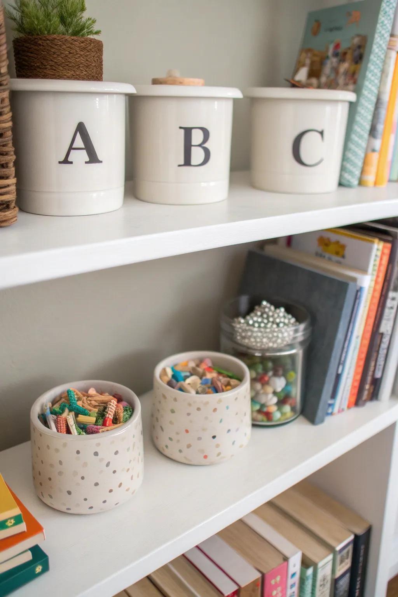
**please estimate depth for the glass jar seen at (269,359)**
The camera is 99.4 cm from the glass jar seen at (269,359).

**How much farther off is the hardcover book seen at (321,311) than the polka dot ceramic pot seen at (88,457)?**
Around 17.9 cm deeper.

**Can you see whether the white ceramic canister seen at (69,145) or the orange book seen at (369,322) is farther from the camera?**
The orange book is the farther one.

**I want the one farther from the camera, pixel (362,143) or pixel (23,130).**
Pixel (362,143) is further.

